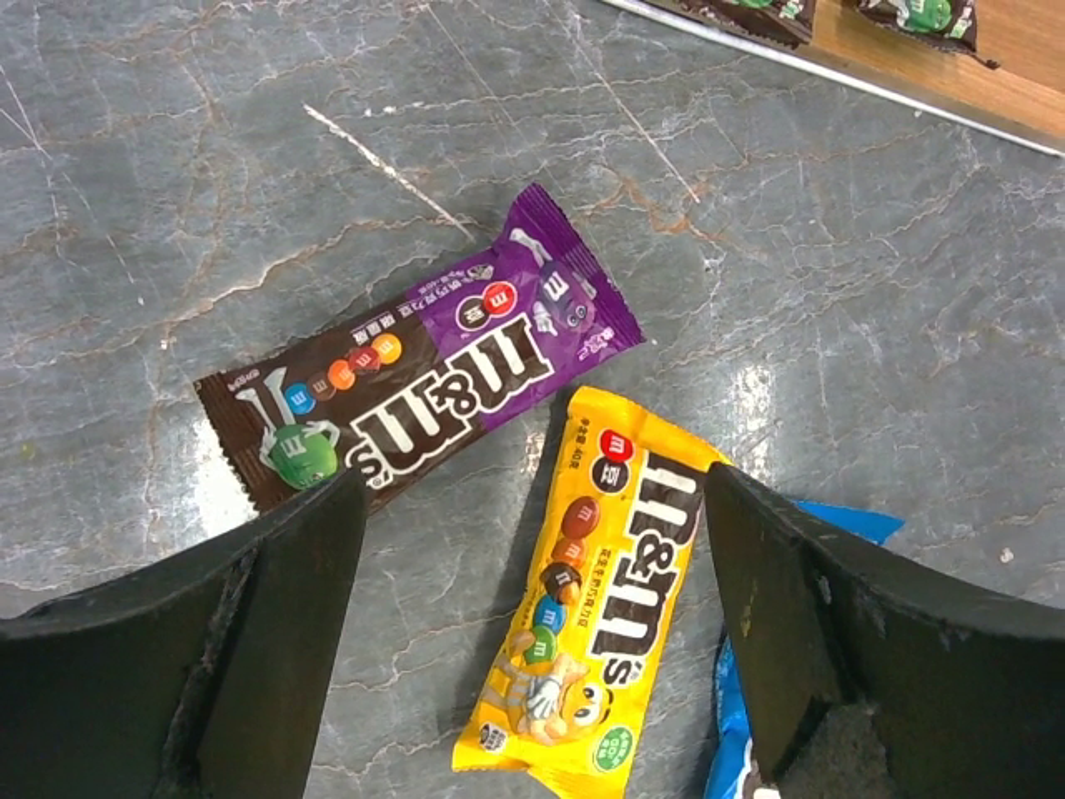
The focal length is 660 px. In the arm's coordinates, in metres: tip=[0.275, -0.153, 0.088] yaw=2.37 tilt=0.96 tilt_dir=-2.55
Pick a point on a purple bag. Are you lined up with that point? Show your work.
Purple bag: pixel (393, 390)
Going straight down, the gripper lands at: (472, 467)
Error right in the image ≈ -0.028 m
Error up in the image ≈ 0.024 m
Image right, in the arm's axes = (cos(yaw), sin(yaw)) = (cos(2.37), sin(2.37)) = (-0.717, 0.697)
Image up, in the arm's axes = (-sin(yaw), cos(yaw)) = (-0.697, -0.717)
Move = error right × image right + error up × image up = -0.028 × (-0.717, 0.697) + 0.024 × (-0.697, -0.717) = (0.003, -0.037) m
Goal = tip + move = (0.275, -0.153) + (0.003, -0.037) = (0.278, -0.190) m
Length of the move = √(0.003² + (-0.037)²) = 0.037 m
Lined up (within 0.02 m)? 0.037 ≥ 0.02, so no
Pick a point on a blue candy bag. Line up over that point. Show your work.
Blue candy bag: pixel (734, 774)
Going straight down, the gripper lands at: (472, 467)
Error right in the image ≈ 0.094 m
Error up in the image ≈ -0.112 m
Image right, in the arm's axes = (cos(yaw), sin(yaw)) = (cos(2.37), sin(2.37)) = (-0.717, 0.697)
Image up, in the arm's axes = (-sin(yaw), cos(yaw)) = (-0.697, -0.717)
Move = error right × image right + error up × image up = 0.094 × (-0.717, 0.697) + (-0.112) × (-0.697, -0.717) = (0.011, 0.146) m
Goal = tip + move = (0.275, -0.153) + (0.011, 0.146) = (0.286, -0.007) m
Length of the move = √(0.011² + 0.146²) = 0.146 m
Already lined up (within 0.02 m)? 0.146 ≥ 0.02, so no
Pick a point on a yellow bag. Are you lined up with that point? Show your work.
Yellow bag: pixel (559, 711)
Going straight down, the gripper lands at: (472, 467)
Error right in the image ≈ 0.025 m
Error up in the image ≈ -0.077 m
Image right, in the arm's axes = (cos(yaw), sin(yaw)) = (cos(2.37), sin(2.37)) = (-0.717, 0.697)
Image up, in the arm's axes = (-sin(yaw), cos(yaw)) = (-0.697, -0.717)
Move = error right × image right + error up × image up = 0.025 × (-0.717, 0.697) + (-0.077) × (-0.697, -0.717) = (0.036, 0.073) m
Goal = tip + move = (0.275, -0.153) + (0.036, 0.073) = (0.311, -0.080) m
Length of the move = √(0.036² + 0.073²) = 0.081 m
Lined up (within 0.02 m)? 0.081 ≥ 0.02, so no
